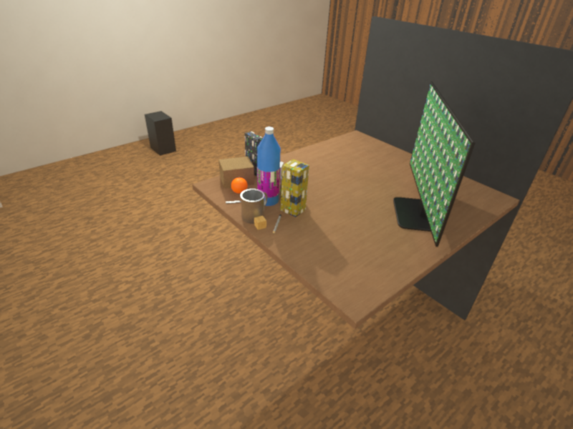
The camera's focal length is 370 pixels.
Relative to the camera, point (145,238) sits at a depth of 2.54 metres.
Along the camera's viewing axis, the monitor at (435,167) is 1.30 metres out.
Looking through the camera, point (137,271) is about 2.28 metres away.
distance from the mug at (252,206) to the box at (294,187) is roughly 0.17 metres
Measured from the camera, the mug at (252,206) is 1.36 metres away.
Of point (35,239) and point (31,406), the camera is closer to point (31,406).
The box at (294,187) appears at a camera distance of 1.38 metres.
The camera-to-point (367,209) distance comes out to 1.52 metres.
